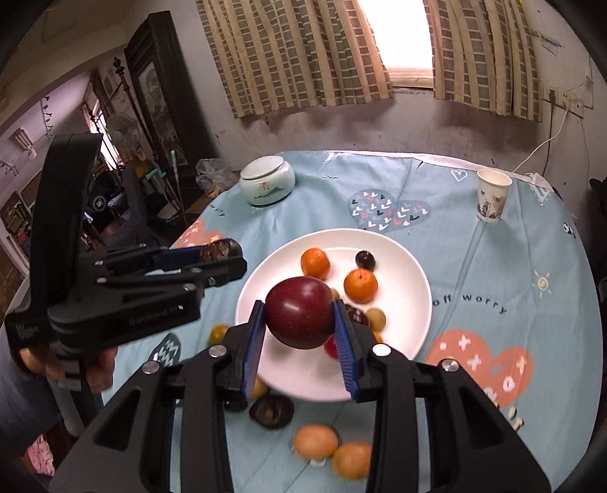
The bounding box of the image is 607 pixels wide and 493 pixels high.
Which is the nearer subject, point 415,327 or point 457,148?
point 415,327

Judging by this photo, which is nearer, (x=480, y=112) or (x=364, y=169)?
(x=364, y=169)

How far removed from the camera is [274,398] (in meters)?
0.22

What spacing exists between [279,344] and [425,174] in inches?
18.46

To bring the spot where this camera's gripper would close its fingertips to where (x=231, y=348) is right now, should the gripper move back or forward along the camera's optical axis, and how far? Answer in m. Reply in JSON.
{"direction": "back", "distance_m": 0.050}

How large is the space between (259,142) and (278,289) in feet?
4.68

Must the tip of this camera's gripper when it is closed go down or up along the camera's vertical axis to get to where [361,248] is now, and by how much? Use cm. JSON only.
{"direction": "up", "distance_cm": 3.4}

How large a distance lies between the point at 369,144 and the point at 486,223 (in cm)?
84.8

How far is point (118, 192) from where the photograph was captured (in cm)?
292.6

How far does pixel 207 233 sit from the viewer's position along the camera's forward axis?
51.9 cm

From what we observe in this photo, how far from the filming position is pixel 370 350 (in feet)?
0.24

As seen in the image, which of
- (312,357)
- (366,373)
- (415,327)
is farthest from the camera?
(312,357)

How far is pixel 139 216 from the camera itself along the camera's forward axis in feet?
5.65

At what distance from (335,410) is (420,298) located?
165 mm

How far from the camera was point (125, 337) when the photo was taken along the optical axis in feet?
0.26

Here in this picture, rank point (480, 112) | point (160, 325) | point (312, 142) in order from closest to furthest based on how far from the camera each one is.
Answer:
point (160, 325), point (480, 112), point (312, 142)

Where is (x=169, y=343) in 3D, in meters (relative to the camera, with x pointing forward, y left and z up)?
(0.324, 0.222, -0.162)

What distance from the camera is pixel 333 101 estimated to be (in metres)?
0.80

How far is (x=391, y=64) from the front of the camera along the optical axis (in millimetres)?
713

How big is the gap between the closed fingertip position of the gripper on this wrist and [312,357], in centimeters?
16.5

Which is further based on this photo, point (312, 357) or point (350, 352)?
point (312, 357)

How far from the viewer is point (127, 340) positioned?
0.263 ft

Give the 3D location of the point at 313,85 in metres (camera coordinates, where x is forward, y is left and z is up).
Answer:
(0.844, -0.057, 0.710)

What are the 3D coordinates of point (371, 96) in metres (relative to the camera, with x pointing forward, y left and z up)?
(0.783, -0.291, 0.619)

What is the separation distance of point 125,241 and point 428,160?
2146 millimetres

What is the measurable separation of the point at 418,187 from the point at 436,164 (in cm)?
12.4

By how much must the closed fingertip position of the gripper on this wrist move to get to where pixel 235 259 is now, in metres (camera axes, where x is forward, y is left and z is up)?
(0.039, 0.050, 0.028)
